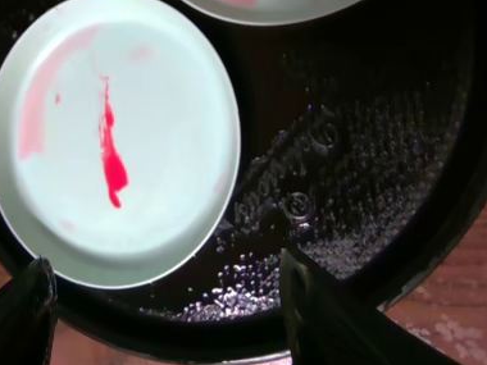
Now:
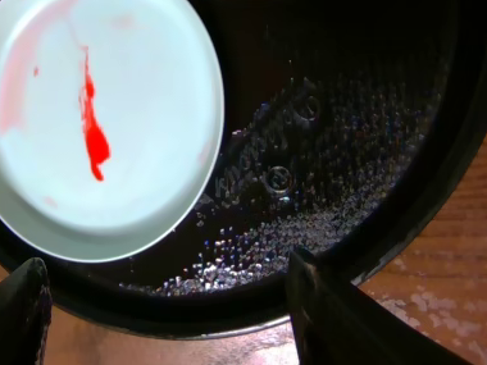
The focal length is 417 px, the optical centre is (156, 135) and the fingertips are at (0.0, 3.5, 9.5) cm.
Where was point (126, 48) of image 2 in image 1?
[144, 78]
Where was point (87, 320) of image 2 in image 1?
[108, 345]
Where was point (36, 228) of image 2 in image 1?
[55, 252]
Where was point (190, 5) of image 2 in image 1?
[205, 38]
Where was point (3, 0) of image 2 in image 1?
[27, 31]
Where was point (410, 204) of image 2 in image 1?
[432, 232]
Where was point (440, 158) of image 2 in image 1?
[460, 185]
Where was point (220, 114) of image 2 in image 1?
[237, 143]
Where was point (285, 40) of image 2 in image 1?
[302, 68]
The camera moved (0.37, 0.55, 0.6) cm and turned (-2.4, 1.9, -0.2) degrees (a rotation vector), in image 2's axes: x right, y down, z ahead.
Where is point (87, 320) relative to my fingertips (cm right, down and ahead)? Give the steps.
Match in image 1: (108, 345)
Lens distortion: small
Without the rotation = (108, 345) rotated by (2.4, -1.9, 0.2) degrees = (94, 324)
Shift in x = 94 - 87 = 7 px, too small to triangulate
Depth by eye: about 25.6 cm
Right of the camera = (x - centre x) * depth / focal length = (87 - 156) * 25.6 / 417 = -4.2 cm
Down from the camera = (y - centre y) * depth / focal length = (320 - 135) * 25.6 / 417 = 11.4 cm
From the fingertips = (right, down, depth) - fingertips = (-4.2, 11.4, 25.6) - (0.0, 3.5, 9.5) = (-4.2, 7.9, 16.1) cm
Between the fingers? no
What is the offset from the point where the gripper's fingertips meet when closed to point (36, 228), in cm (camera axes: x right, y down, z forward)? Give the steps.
Match in image 1: (55, 252)
Lens distortion: small
Without the rotation = (55, 252) rotated by (2.4, -1.9, 0.2) degrees = (41, 234)
Shift in y = 234 - 228 = 6 px, too small to triangulate
Depth by eye: about 27.7 cm
Right of the camera = (x - centre x) * depth / focal length = (36 - 156) * 27.7 / 417 = -8.0 cm
Down from the camera = (y - centre y) * depth / focal length = (228 - 135) * 27.7 / 417 = 6.2 cm
From the fingertips = (right, down, depth) - fingertips = (-8.0, 6.2, 27.7) - (0.0, 3.5, 9.5) = (-8.0, 2.7, 18.2) cm
Between the fingers? no
